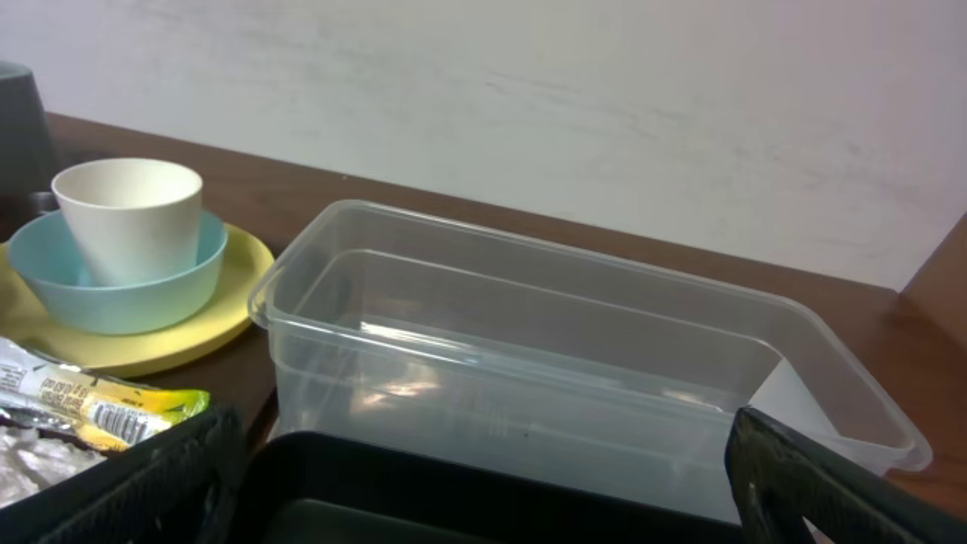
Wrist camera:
In the photo, do the fingertips sit to the right or to the left of the blue bowl seen at column 132, row 309?
right
In the image, is the blue bowl seen at column 132, row 309 up or down from the white cup seen at column 136, row 213?
down
Horizontally, is the white cup seen at column 136, row 213 on the left of the gripper?
yes
